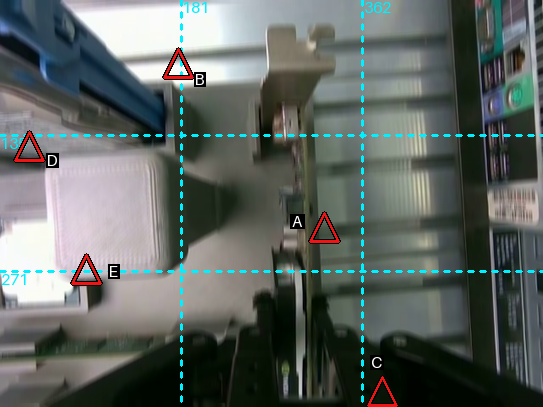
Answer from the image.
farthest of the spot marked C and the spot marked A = spot marked A
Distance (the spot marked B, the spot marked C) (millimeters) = 212
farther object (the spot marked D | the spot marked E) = spot marked D
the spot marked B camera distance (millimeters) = 215
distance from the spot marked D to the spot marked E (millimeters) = 120
